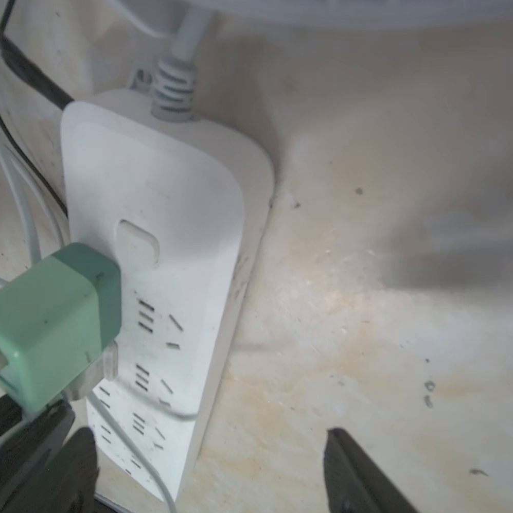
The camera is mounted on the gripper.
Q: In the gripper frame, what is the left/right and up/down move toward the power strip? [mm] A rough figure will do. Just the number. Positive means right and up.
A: (-14, 53)
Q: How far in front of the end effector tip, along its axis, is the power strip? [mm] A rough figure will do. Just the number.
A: 33
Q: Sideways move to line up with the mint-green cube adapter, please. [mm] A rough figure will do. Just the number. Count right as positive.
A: -53
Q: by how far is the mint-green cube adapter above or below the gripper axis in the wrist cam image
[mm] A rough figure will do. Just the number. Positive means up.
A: 14
